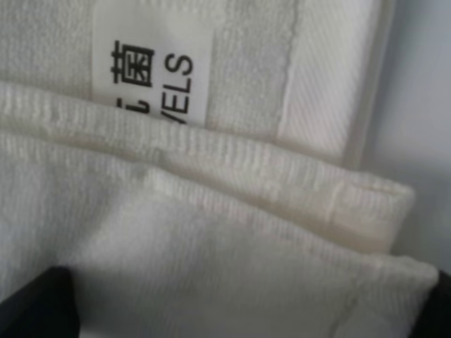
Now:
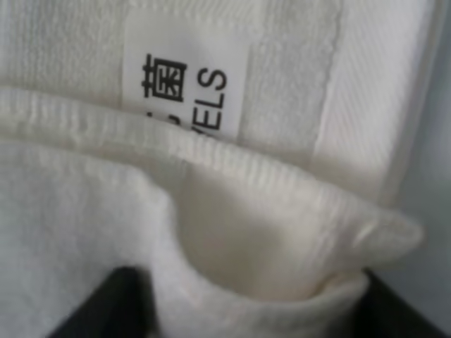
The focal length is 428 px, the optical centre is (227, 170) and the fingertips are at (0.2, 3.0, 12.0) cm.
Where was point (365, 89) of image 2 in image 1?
[323, 72]
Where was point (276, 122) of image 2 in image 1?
[242, 105]
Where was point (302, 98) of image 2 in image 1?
[265, 82]
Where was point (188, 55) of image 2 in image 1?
[155, 41]
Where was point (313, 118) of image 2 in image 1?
[276, 100]
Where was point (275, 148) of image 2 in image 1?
[242, 129]
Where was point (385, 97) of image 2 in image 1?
[342, 79]
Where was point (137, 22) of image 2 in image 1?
[104, 9]
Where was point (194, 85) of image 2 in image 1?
[162, 70]
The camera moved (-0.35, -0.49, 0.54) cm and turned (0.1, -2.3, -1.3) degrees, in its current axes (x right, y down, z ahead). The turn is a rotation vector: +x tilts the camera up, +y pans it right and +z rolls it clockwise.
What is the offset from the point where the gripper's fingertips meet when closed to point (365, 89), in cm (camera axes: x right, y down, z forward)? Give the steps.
Same point in image 1: (323, 72)
Lens distortion: small
Without the rotation = (323, 72) rotated by (-0.1, 2.3, 1.3) degrees = (343, 74)
Disparity in x = 343 - 365 = -22 px
Pixels from centre = 343 - 227 = 116 px
Depth = (focal length × move right - pixels from centre × move ahead) / disparity = (428 × (-0.35) - 116 × 0.54) / (-22) = (-149.8 - 62.64) / (-22) = -212.44 / (-22) = 9.7 cm
Right of the camera = (x - centre x) × depth / focal length = (365 - 227) × 9.7 / 428 = 3.1 cm
Down from the camera = (y - centre y) × depth / focal length = (89 - 170) × 9.7 / 428 = -1.8 cm
From the fingertips = (right, down, depth) - fingertips = (3.1, -1.8, 9.7) - (0.2, 3.0, 12.0) = (2.9, -4.8, -2.3) cm
Is that point where the fingertips would close? no
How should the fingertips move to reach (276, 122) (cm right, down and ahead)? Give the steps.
Same point in image 1: (242, 105)
Lens distortion: small
Without the rotation = (242, 105) rotated by (-0.1, 2.3, 1.3) degrees = (261, 106)
Disparity in y = 106 - 122 = -16 px
Pixels from centre = 106 - 170 = -64 px
Depth = (focal length × move down - pixels from centre × move ahead) / disparity = (428 × (-0.49) - (-64) × 0.54) / (-16) = (-209.72 - (-34.56)) / (-16) = -175.16 / (-16) = 10.9 cm
Right of the camera = (x - centre x) × depth / focal length = (276 - 227) × 10.9 / 428 = 1.2 cm
Down from the camera = (y - centre y) × depth / focal length = (122 - 170) × 10.9 / 428 = -1.2 cm
From the fingertips = (right, down, depth) - fingertips = (1.2, -1.2, 10.9) - (0.2, 3.0, 12.0) = (1.0, -4.2, -1.1) cm
Is that point where the fingertips would close? no
